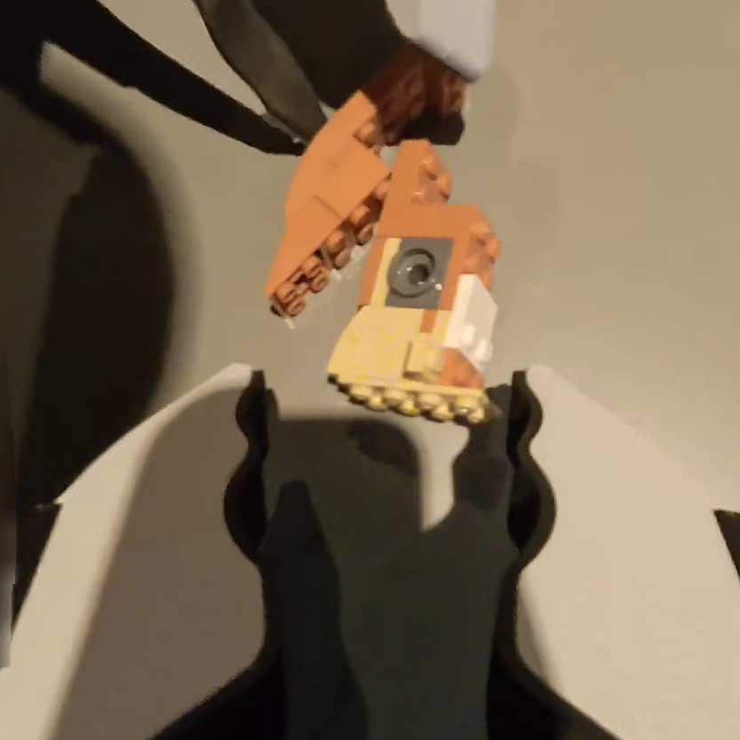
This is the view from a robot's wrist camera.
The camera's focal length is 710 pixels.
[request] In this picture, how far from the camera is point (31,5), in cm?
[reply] 20.7 centimeters
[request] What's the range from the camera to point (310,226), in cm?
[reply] 16.4 centimeters
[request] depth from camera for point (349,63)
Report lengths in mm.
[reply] 191 millimeters
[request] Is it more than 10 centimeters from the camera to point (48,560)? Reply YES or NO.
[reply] NO
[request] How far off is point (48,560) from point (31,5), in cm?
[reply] 18.1 centimeters
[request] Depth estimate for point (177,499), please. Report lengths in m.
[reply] 0.092 meters
